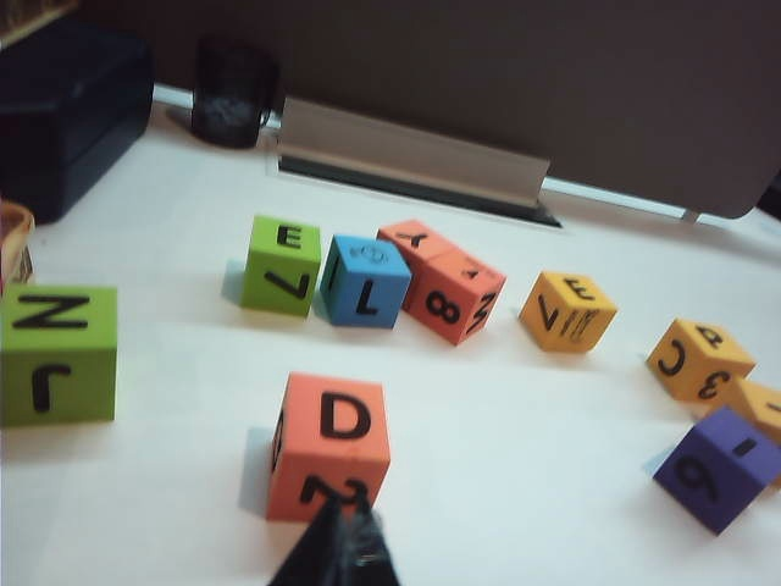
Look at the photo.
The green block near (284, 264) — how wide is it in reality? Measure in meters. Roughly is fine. Around 0.05 m, I'd say.
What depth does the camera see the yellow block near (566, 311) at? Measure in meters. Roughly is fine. 0.45 m or so.
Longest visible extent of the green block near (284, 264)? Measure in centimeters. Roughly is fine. It measures roughly 7 cm.
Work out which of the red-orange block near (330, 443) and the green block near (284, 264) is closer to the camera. The red-orange block.
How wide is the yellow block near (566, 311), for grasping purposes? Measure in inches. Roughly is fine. Around 3 in across.
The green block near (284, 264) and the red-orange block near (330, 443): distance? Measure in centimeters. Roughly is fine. ~16 cm
